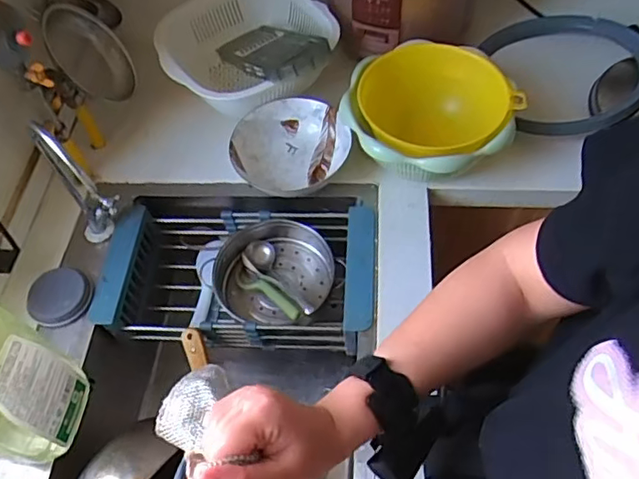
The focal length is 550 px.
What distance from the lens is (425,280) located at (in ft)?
2.454

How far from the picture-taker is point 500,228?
85.4cm

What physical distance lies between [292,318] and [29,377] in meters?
0.319

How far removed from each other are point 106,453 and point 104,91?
53.5 centimetres

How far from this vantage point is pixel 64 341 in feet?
2.371

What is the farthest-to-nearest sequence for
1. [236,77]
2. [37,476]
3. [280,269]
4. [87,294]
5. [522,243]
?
1. [236,77]
2. [280,269]
3. [87,294]
4. [37,476]
5. [522,243]

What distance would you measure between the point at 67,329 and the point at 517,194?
0.658 metres

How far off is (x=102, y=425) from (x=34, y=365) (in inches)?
20.48

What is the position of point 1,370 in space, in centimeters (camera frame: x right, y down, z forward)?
(-29.6, 12.2, 51.3)

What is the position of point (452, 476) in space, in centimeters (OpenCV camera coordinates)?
(10.7, 19.0, 44.3)

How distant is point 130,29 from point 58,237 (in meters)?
0.406

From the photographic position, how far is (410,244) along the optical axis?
76.6 cm

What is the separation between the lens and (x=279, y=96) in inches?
32.96

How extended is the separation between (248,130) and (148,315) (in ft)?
1.051

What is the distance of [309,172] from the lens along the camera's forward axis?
840 millimetres

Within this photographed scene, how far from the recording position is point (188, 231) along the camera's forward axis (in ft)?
2.846

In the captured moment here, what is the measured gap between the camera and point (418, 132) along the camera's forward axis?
2.787 feet

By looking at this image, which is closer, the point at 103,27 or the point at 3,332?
the point at 3,332

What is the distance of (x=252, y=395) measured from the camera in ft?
1.216

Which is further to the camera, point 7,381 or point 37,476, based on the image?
point 37,476

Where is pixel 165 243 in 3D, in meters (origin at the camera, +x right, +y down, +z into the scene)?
(-0.243, 0.006, 0.871)

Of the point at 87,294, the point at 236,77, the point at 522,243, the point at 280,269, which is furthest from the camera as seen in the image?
the point at 236,77

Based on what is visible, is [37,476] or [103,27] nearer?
[37,476]
